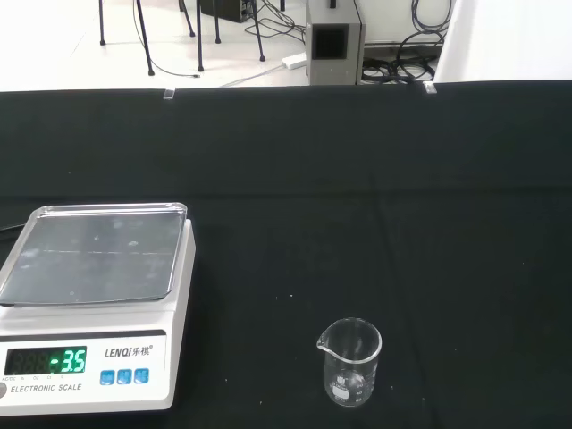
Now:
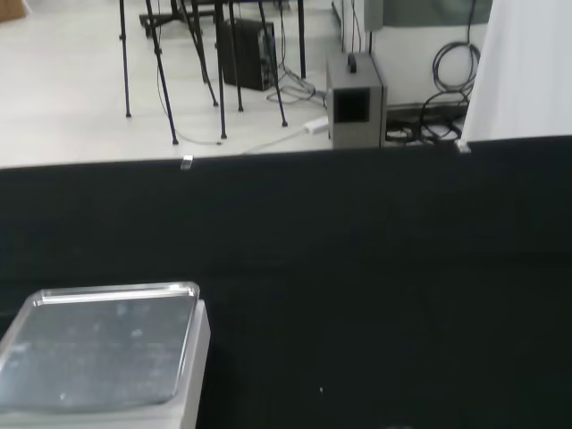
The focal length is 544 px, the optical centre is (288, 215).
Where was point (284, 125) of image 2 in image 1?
[262, 60]
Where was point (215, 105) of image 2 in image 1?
[192, 35]
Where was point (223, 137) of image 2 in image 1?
[200, 69]
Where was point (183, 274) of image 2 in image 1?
[169, 197]
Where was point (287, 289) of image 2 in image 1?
[264, 212]
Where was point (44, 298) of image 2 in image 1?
[47, 212]
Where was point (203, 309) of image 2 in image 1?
[190, 226]
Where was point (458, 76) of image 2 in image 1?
[436, 16]
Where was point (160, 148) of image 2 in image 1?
[136, 79]
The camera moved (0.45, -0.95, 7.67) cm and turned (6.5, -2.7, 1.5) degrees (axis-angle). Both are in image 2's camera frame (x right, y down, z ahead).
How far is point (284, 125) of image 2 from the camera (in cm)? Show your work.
In image 1: (262, 60)
Lens distortion: small
With the camera's turn undone = (262, 60) rotated by (-6.5, 2.7, -1.5) degrees = (285, 125)
Shift in x = 285 - 284 = 1 px, too small to triangulate
Depth ≈ 273.6 cm
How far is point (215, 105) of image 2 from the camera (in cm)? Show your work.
In image 1: (192, 35)
Lens distortion: small
With the camera's turn undone = (192, 35) rotated by (-6.5, 2.7, -1.5) degrees = (217, 104)
Shift in x = 217 - 215 = 2 px, too small to triangulate
Depth ≈ 297.8 cm
